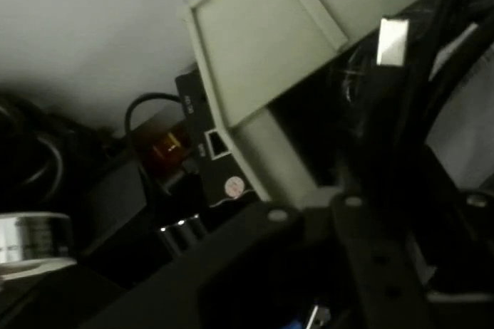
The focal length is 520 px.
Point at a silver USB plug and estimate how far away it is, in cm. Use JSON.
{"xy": [391, 41], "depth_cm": 15.3}
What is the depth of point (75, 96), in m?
0.265
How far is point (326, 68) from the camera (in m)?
0.224
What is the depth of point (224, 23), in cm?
19.4
